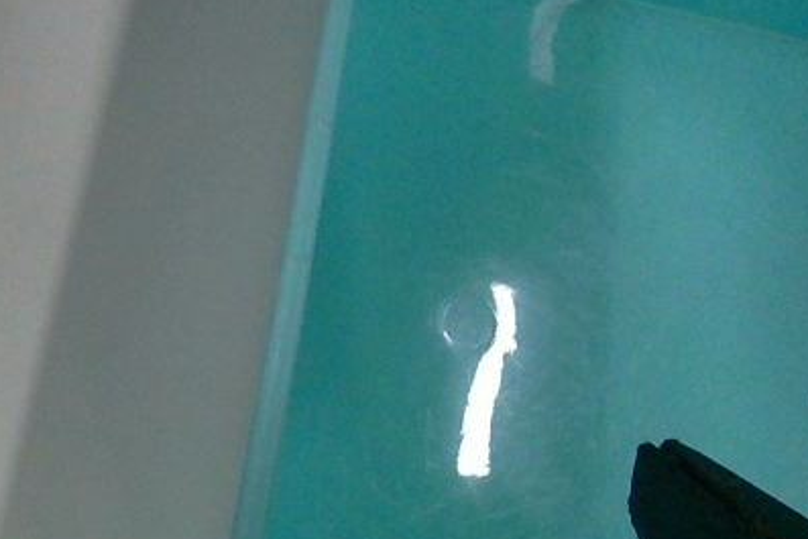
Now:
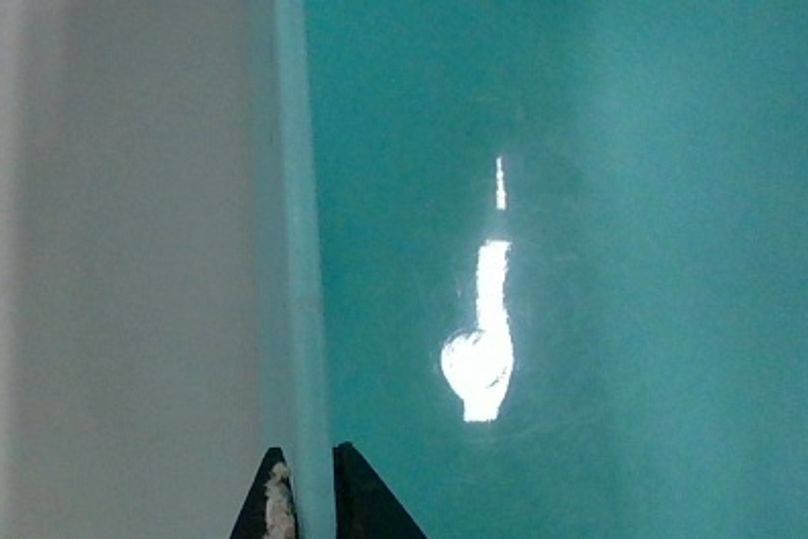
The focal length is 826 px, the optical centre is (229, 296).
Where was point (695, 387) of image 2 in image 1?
[725, 454]
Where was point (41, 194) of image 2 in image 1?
[110, 249]
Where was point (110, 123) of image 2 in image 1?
[176, 183]
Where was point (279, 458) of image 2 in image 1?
on the gripper
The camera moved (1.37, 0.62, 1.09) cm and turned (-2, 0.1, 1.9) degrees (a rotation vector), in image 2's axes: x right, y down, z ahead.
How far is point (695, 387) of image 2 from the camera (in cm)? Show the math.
Match in image 1: (725, 454)
Lens distortion: small
With the camera's turn undone = (725, 454) rotated by (2, -0.1, -1.9) degrees = (725, 408)
Shift in x = 725 - 695 = 30 px
Pixels from centre = 725 - 229 = 496 px
Depth = (focal length * move right - pixels from centre * move ahead) / shift = (826 * 1.37 - 496 * 1.09) / 30 = (1131.62 - 540.64) / 30 = 590.98 / 30 = 19.7 cm
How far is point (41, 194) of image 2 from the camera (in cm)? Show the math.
Match in image 1: (110, 249)
Lens distortion: small
With the camera's turn undone = (110, 249) rotated by (2, -0.1, -1.9) degrees = (106, 224)
Shift in x = 106 - 41 = 65 px
Pixels from centre = 106 - 229 = -123 px
Depth = (focal length * move right - pixels from centre * move ahead) / shift = (826 * 1.37 - (-123) * 1.09) / 65 = (1131.62 - (-134.07)) / 65 = 1265.69 / 65 = 19.5 cm
